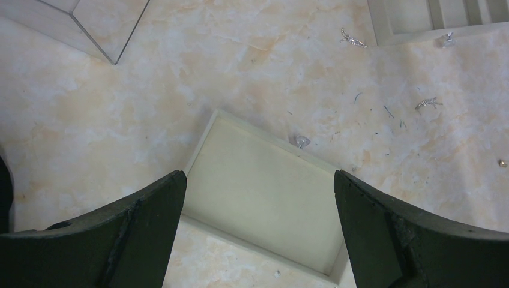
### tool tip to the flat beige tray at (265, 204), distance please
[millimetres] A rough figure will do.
185 mm

